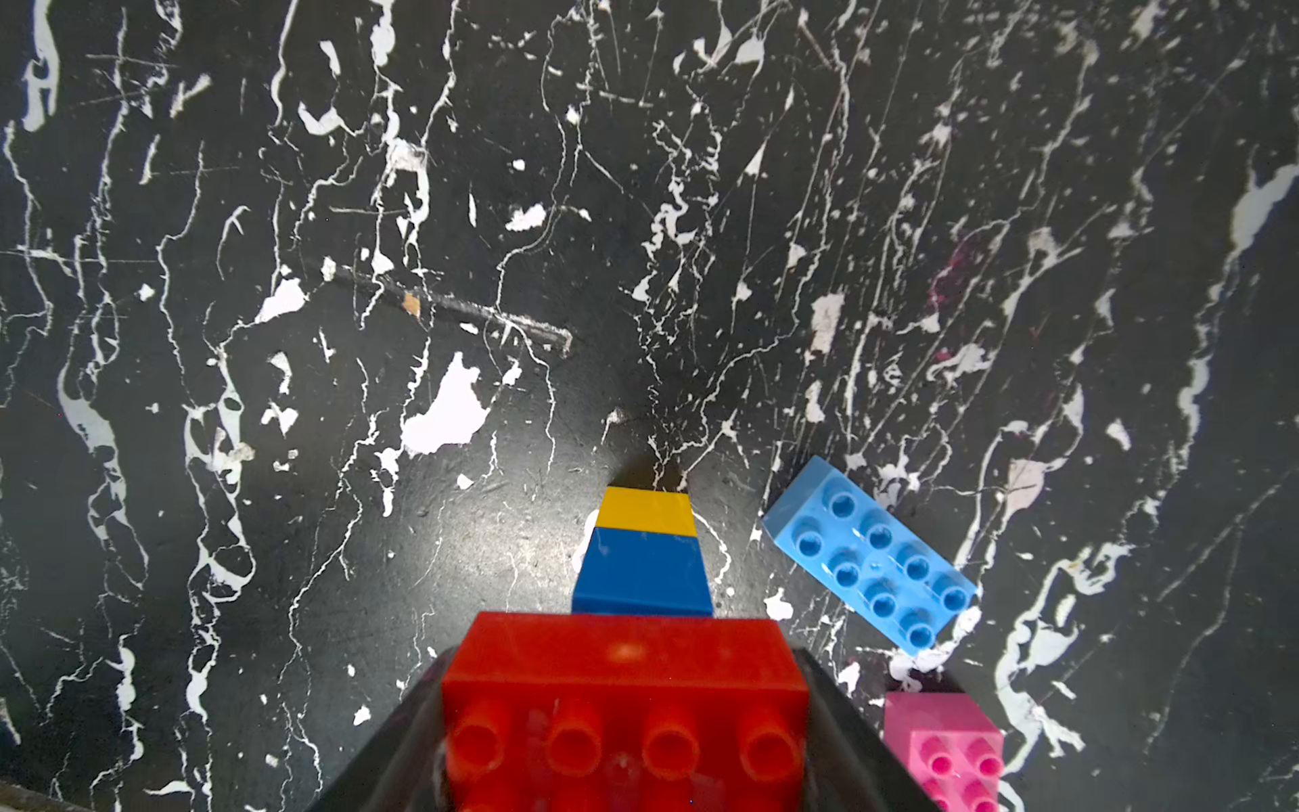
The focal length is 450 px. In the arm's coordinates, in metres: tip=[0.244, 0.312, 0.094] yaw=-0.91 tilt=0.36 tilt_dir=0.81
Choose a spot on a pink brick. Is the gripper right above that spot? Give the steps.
Pink brick: at (940, 734)
Where the gripper would land: (634, 669)
Error right in the image ~ 0.108 m
Error up in the image ~ -0.063 m
Image right, in the arm's axes = (cos(yaw), sin(yaw)) = (cos(-0.91), sin(-0.91)) = (0.614, -0.790)
Image up, in the arm's axes = (-sin(yaw), cos(yaw)) = (0.790, 0.614)
Move = error right * image right + error up * image up = 0.108 * (0.614, -0.790) + (-0.063) * (0.790, 0.614) = (0.017, -0.124) m
New position = tip + move = (0.244, 0.312) + (0.017, -0.124) = (0.261, 0.188) m
Length of the move = sqrt(0.017**2 + (-0.124)**2) = 0.125 m
Lined up (within 0.02 m)? 0.125 >= 0.02, so no
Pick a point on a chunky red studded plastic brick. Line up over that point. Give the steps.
Chunky red studded plastic brick: at (606, 714)
Where the gripper would land: (634, 669)
Error right in the image ~ -0.004 m
Error up in the image ~ 0.003 m
Image right, in the arm's axes = (cos(yaw), sin(yaw)) = (cos(-0.91), sin(-0.91)) = (0.614, -0.790)
Image up, in the arm's axes = (-sin(yaw), cos(yaw)) = (0.790, 0.614)
Move = error right * image right + error up * image up = -0.004 * (0.614, -0.790) + 0.003 * (0.790, 0.614) = (0.000, 0.005) m
New position = tip + move = (0.244, 0.312) + (0.000, 0.005) = (0.244, 0.317) m
Length of the move = sqrt(0.000**2 + 0.005**2) = 0.005 m
Lined up before moving (within 0.02 m)? 0.005 < 0.02, so yes
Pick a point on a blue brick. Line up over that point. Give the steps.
Blue brick: at (832, 528)
Where the gripper would land: (634, 669)
Error right in the image ~ 0.063 m
Error up in the image ~ 0.008 m
Image right, in the arm's axes = (cos(yaw), sin(yaw)) = (cos(-0.91), sin(-0.91)) = (0.614, -0.790)
Image up, in the arm's axes = (-sin(yaw), cos(yaw)) = (0.790, 0.614)
Move = error right * image right + error up * image up = 0.063 * (0.614, -0.790) + 0.008 * (0.790, 0.614) = (0.045, -0.045) m
New position = tip + move = (0.244, 0.312) + (0.045, -0.045) = (0.289, 0.267) m
Length of the move = sqrt(0.045**2 + (-0.045)**2) = 0.064 m
Lined up before moving (within 0.02 m)? 0.064 >= 0.02, so no
